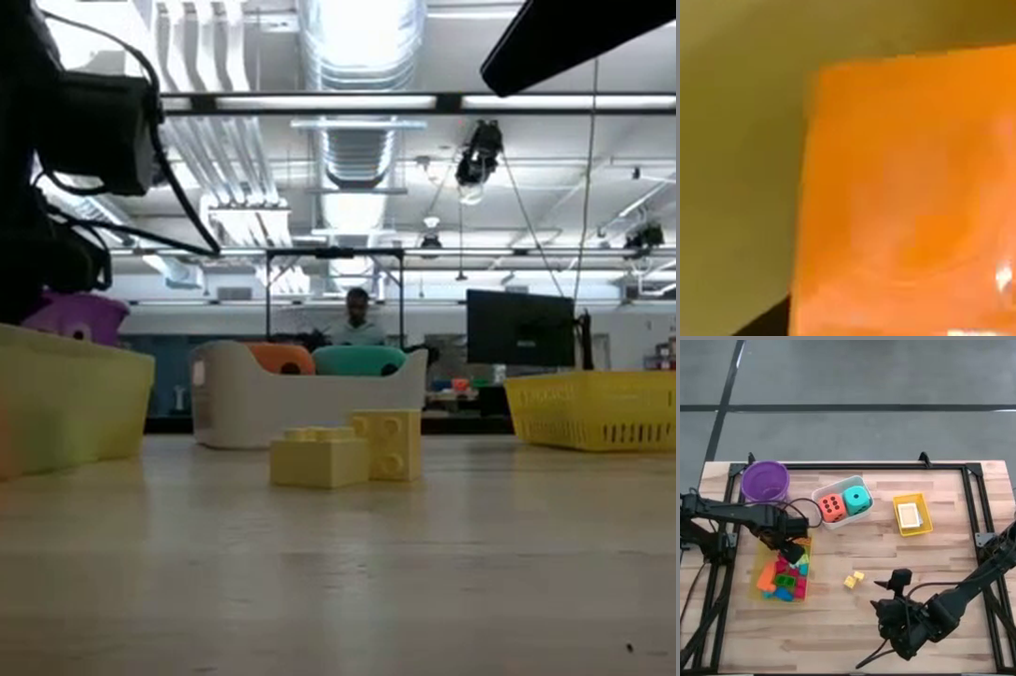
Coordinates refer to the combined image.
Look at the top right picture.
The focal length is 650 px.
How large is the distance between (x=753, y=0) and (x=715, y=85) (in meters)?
0.02

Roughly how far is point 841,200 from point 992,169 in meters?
0.02

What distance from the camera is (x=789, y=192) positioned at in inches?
5.36

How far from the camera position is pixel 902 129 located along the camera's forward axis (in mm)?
82

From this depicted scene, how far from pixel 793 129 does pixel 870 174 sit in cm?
5.3

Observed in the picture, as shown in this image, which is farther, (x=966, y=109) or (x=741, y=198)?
(x=741, y=198)

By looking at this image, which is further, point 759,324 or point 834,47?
point 834,47

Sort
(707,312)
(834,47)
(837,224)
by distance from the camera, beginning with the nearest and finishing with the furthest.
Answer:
(837,224) < (834,47) < (707,312)

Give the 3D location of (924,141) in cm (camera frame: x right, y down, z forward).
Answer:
(1.0, -0.3, 8.0)

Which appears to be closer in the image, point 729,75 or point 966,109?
point 966,109

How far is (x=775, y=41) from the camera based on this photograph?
12.7 cm

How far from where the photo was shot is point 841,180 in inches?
3.21

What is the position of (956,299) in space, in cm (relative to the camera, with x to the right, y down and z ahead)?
(1.2, 1.5, 7.3)

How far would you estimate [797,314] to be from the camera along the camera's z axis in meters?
0.08

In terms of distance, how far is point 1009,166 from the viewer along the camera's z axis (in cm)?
7.7

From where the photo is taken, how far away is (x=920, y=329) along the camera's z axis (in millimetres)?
73

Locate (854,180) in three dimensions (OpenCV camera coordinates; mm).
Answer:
(1, 2, 81)

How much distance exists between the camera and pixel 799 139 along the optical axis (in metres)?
0.13

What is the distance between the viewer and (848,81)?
0.283 ft

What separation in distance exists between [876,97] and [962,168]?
0.049 ft

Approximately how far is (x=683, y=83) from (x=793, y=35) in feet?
0.08

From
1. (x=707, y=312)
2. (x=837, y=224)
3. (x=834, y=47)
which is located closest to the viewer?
(x=837, y=224)

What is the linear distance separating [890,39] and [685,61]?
40 millimetres
